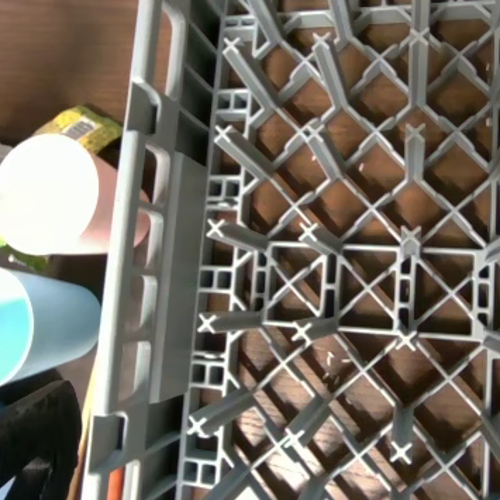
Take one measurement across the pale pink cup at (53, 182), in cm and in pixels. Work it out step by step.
Physical size ≈ 7.5 cm
Edge pixels: (53, 134), (53, 252)
Size in pixels = 252 - 134 = 118 px
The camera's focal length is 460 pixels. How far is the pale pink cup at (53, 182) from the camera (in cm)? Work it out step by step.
Depth = focal length × physical size / size in pixels = 460 × 7.5 / 118 = 29.2 cm
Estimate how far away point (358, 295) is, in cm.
30.6
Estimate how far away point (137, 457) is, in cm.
27.1
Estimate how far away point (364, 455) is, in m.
0.29
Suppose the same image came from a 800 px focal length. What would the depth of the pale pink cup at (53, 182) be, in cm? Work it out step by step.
Depth = focal length × physical size / size in pixels = 800 × 7.5 / 118 = 50.8 cm
